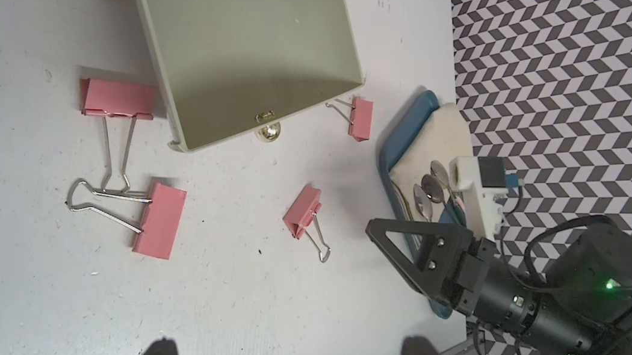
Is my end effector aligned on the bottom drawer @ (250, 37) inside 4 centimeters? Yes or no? yes
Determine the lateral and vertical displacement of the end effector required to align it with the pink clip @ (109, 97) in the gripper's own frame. 11.8 centimeters left, 3.6 centimeters down
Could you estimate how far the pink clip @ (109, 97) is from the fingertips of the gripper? around 24.8 centimeters
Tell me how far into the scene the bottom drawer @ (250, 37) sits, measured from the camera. around 36.8 centimeters
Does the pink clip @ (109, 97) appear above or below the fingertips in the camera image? above
